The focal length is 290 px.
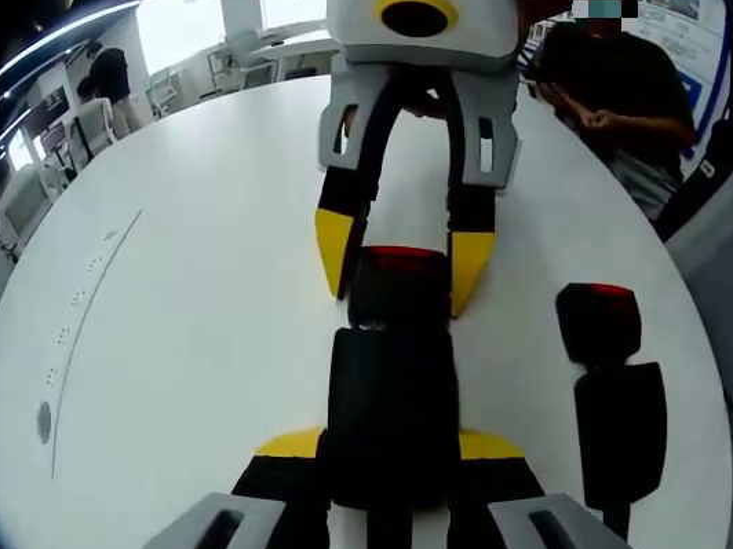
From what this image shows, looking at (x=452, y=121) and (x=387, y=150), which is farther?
(x=387, y=150)

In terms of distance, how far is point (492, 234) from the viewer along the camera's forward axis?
12.7 cm

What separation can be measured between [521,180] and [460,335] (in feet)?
0.573

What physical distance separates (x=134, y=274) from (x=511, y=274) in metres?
0.299

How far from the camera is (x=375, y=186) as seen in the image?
15.1 centimetres

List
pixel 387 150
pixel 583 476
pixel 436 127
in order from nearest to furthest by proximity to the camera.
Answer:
pixel 583 476 → pixel 387 150 → pixel 436 127

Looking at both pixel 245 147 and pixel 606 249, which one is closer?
pixel 606 249

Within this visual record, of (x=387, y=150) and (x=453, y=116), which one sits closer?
(x=453, y=116)

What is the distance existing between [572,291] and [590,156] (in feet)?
0.937

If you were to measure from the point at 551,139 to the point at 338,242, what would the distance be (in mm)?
340

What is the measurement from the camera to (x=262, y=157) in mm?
284

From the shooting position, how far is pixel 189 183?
0.273 metres

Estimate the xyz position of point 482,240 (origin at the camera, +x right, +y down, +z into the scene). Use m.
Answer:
(0.055, -0.017, 0.129)

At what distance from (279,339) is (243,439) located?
0.194 ft

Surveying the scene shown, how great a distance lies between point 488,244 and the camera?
0.422 ft

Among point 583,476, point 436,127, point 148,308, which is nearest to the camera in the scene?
point 583,476

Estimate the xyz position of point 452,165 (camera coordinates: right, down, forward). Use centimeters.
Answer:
(4.1, -5.3, 13.0)

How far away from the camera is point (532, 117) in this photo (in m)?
0.343

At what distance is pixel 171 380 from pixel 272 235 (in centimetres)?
12.2

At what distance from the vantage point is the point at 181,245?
0.686 feet

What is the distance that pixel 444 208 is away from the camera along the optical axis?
0.688 feet

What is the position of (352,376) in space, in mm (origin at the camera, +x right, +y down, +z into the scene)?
(-6, 38, 104)

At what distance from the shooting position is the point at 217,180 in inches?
10.47
